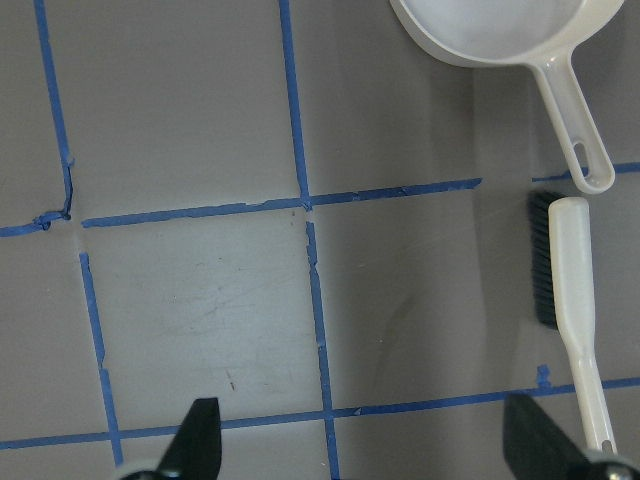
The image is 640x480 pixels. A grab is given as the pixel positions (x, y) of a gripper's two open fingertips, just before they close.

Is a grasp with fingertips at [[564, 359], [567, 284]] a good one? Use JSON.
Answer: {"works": false, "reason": "too_narrow"}

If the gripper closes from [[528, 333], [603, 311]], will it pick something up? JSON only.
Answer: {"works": true}

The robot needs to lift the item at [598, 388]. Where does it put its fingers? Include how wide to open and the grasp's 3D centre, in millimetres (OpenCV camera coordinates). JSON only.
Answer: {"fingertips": [[536, 341], [598, 334]], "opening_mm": 64, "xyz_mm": [251, 99, 476]}

